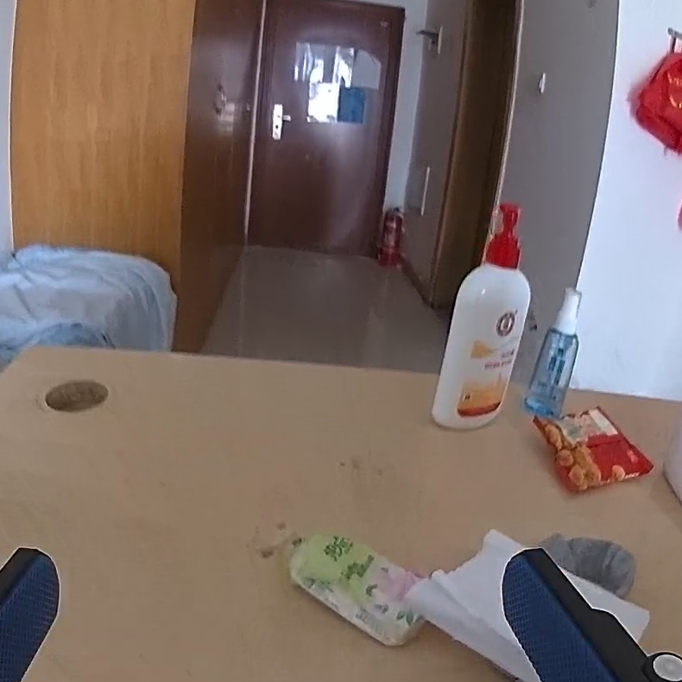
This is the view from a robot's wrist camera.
Query: I'm wondering whether the green-patterned soft packet near column 330, row 566 is less wide than 16 mm. Return a boolean.
Result: false
Query: How far does the camera sit from the small blue spray bottle near column 551, row 379?
Result: About 466 mm.
